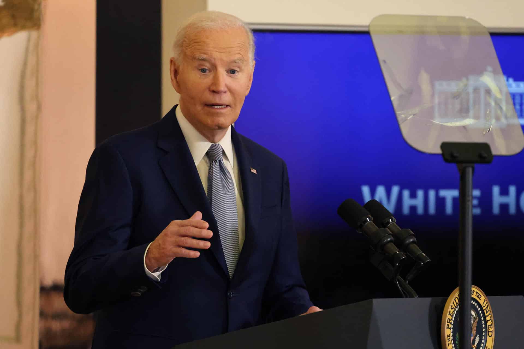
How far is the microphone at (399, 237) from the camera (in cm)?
567.8
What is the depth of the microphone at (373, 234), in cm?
568.1
